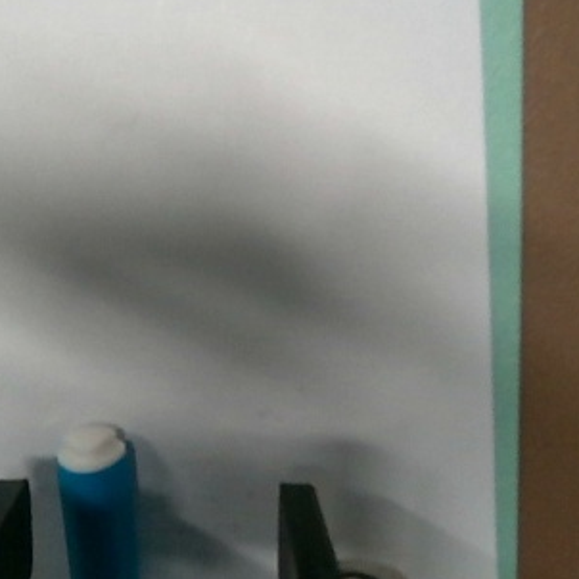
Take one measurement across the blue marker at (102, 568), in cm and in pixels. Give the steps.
True span ≈ 1.4 cm
Edge pixels: (71, 570), (136, 566)
Apparent span = √((136 − 71)² + (570 − 566)²) = 65 px
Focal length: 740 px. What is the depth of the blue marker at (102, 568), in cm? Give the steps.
Depth = focal length × true span ÷ apparent span = 740 × 1.4 ÷ 65 = 15.9 cm
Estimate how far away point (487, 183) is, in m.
0.162
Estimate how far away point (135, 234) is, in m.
0.165
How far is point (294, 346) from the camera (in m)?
0.169
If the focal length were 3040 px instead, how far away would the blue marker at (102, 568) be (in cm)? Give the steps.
Depth = focal length × true span ÷ apparent span = 3040 × 1.4 ÷ 65 = 65.5 cm
